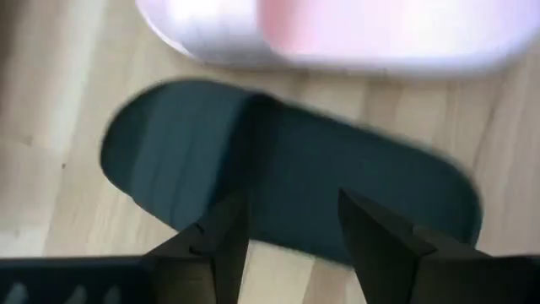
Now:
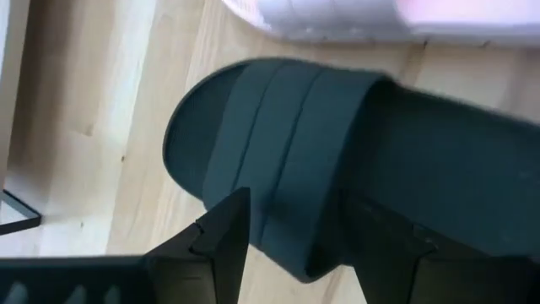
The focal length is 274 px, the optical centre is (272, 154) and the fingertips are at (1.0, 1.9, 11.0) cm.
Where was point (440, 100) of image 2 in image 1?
[307, 115]
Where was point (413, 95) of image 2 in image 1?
[290, 110]
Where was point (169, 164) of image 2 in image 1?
[105, 168]
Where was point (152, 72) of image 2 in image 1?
[93, 86]
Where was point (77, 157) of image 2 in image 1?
[15, 166]
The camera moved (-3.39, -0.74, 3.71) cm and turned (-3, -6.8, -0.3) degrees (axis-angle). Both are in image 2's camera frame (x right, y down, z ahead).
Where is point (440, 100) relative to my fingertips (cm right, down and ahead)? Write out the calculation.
Match in image 1: (307, 115)
Lens distortion: small
With the camera's turn undone = (307, 115) rotated by (3, 6.8, 0.3) degrees = (341, 99)
Parallax in x = 341 - 440 = -99 px
Pixels from centre = 341 - 272 = 69 px
Depth = (focal length * move right - pixels from centre * move ahead) / parallax = (274 * (-3.39) - 69 * 3.71) / (-99) = (-928.86 - 255.99) / (-99) = -1184.85 / (-99) = 12.0 cm
Right of the camera = (x - centre x) * depth / focal length = (440 - 272) * 12.0 / 274 = 7.4 cm
Down from the camera = (y - centre y) * depth / focal length = (100 - 154) * 12.0 / 274 = -2.4 cm
Offset = (right, down, depth) - fingertips = (7.4, -2.4, 12.0) - (1.0, 1.9, 11.0) = (6.4, -4.3, 1.0) cm
Between the fingers? no
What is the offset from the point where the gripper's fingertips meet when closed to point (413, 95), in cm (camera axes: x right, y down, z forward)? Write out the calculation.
Match in image 1: (290, 110)
Lens distortion: small
With the camera's turn undone = (290, 110) rotated by (3, 6.8, 0.3) degrees = (324, 95)
Parallax in x = 324 - 413 = -89 px
Pixels from centre = 324 - 272 = 52 px
Depth = (focal length * move right - pixels from centre * move ahead) / parallax = (274 * (-3.39) - 52 * 3.71) / (-89) = (-928.86 - 192.92) / (-89) = -1121.78 / (-89) = 12.6 cm
Right of the camera = (x - centre x) * depth / focal length = (413 - 272) * 12.6 / 274 = 6.5 cm
Down from the camera = (y - centre y) * depth / focal length = (95 - 154) * 12.6 / 274 = -2.7 cm
Offset = (right, down, depth) - fingertips = (6.5, -2.7, 12.6) - (1.0, 1.9, 11.0) = (5.5, -4.6, 1.6) cm
Between the fingers? no
